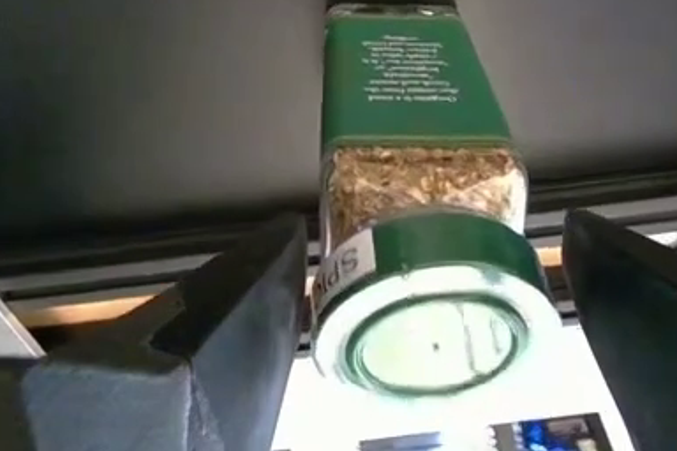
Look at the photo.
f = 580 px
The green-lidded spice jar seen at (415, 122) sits 2.5 cm from the gripper's fingertips.
